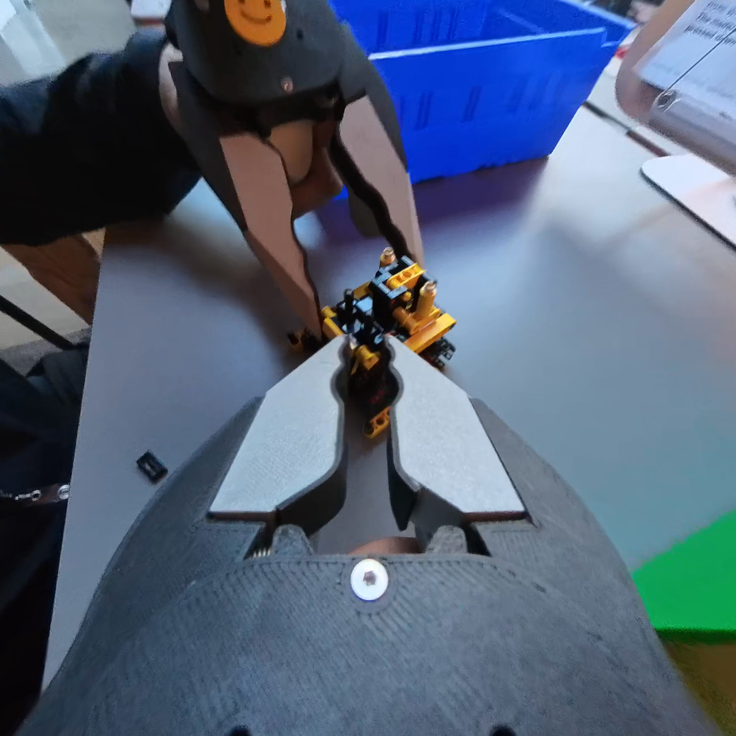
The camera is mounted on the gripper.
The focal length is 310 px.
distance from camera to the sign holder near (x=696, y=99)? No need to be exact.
9 inches, roughly.

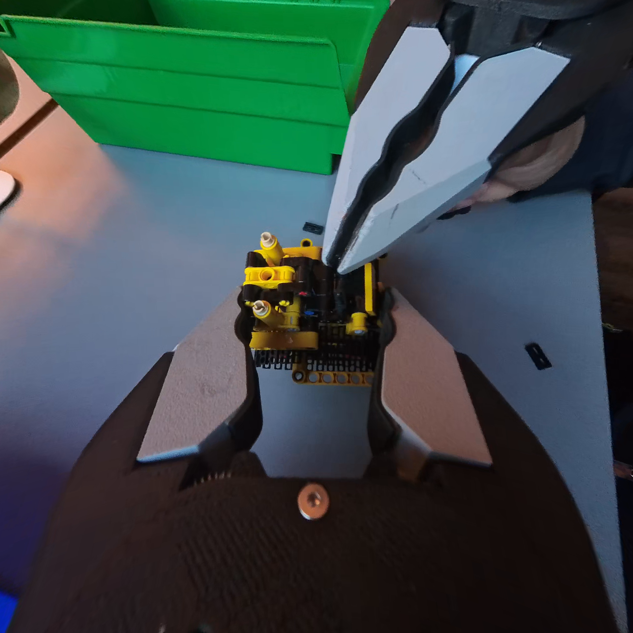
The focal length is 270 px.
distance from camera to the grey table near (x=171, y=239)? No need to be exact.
9 inches, roughly.

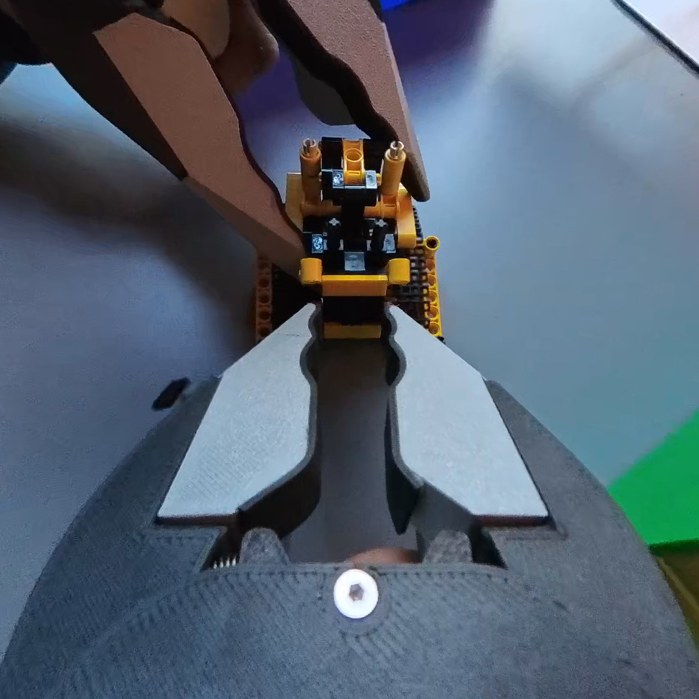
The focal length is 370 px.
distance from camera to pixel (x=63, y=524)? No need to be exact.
6 inches, roughly.

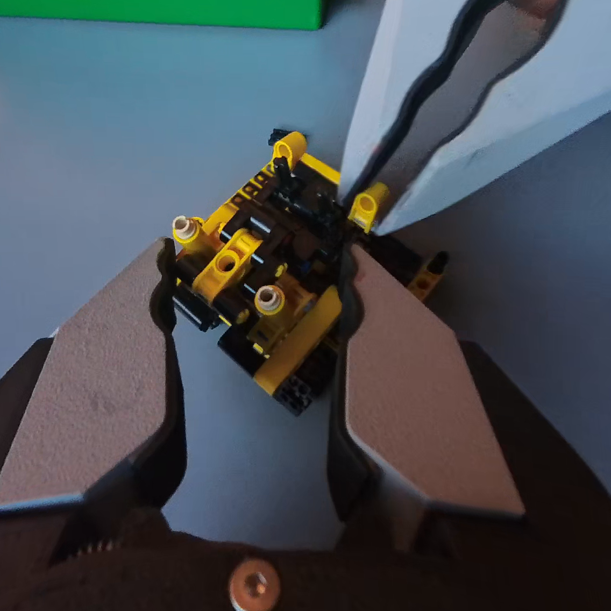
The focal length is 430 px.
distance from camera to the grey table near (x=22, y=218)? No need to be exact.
8 inches, roughly.

